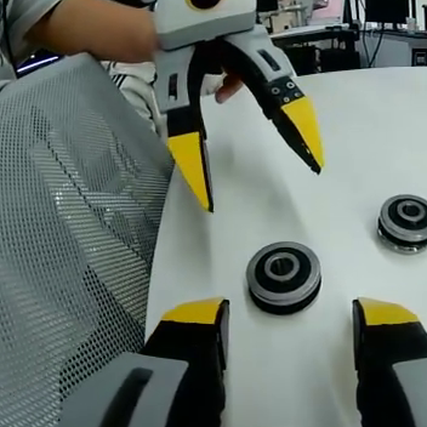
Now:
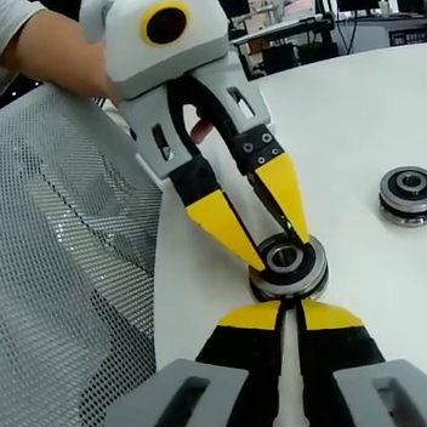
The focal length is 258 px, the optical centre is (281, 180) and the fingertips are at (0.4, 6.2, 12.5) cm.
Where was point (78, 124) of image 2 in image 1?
[94, 99]
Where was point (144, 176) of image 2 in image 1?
[153, 161]
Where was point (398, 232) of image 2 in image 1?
[392, 257]
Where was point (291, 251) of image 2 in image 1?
[289, 262]
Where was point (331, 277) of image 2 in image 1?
[323, 291]
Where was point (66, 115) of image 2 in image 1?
[83, 90]
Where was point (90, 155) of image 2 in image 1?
[101, 132]
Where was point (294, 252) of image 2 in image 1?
[291, 264]
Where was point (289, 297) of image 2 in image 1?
[282, 305]
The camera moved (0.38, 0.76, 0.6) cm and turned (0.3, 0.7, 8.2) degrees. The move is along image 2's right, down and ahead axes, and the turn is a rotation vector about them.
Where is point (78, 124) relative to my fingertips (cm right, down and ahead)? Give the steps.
Same point in image 1: (94, 99)
Lens distortion: too large to triangulate
Estimated depth ~ 19.7 cm
Right of the camera ~ -20.8 cm
Down from the camera ~ -5.8 cm
From the fingertips = (right, down, depth) - fingertips = (-20.8, -5.8, 19.7) - (0.4, 6.2, 12.5) = (-21.2, -12.0, 7.2) cm
If I closed now, would that point be between the fingertips? no
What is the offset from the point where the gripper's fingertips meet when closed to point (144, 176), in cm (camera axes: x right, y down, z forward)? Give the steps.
Same point in image 1: (153, 161)
Lens distortion: too large to triangulate
Estimated depth ~ 26.4 cm
Right of the camera ~ -15.6 cm
Down from the camera ~ -0.5 cm
From the fingertips = (right, down, depth) - fingertips = (-15.6, -0.5, 26.4) - (0.4, 6.2, 12.5) = (-16.0, -6.7, 13.9) cm
If I closed now, would that point be between the fingertips? no
